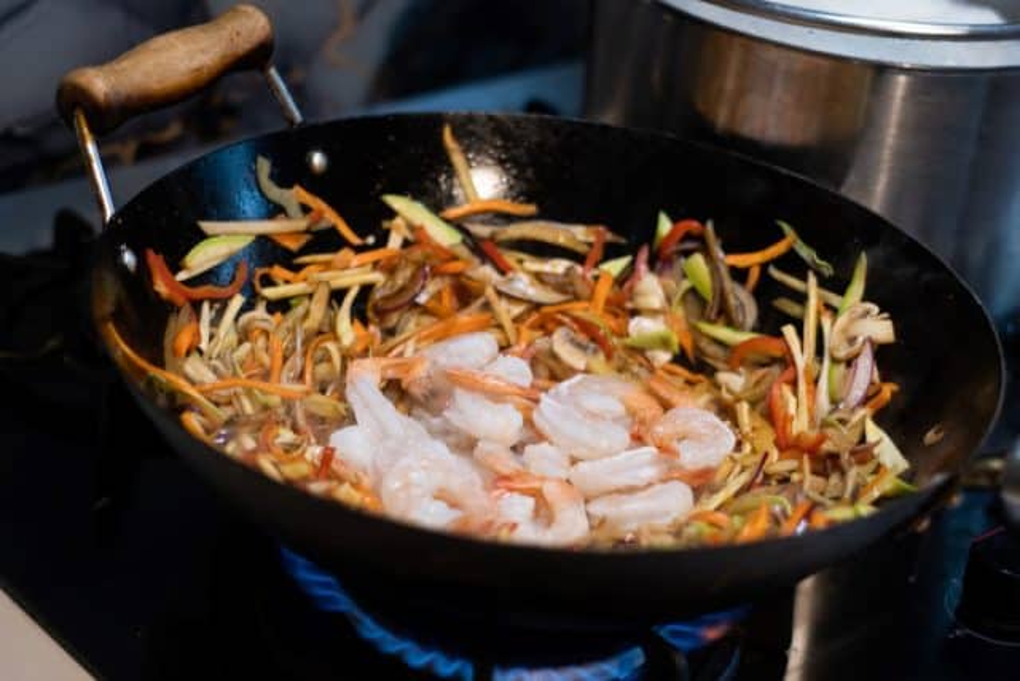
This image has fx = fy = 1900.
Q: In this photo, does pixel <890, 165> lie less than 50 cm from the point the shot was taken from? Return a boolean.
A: false
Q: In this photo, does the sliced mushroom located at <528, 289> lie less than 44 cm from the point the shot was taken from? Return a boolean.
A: false
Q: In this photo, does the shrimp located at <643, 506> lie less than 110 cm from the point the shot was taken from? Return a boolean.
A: true
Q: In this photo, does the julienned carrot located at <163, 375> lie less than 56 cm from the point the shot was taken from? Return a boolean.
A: false
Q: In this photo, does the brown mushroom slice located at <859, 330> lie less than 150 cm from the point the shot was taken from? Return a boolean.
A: true
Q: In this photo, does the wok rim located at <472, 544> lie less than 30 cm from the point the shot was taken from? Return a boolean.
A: false
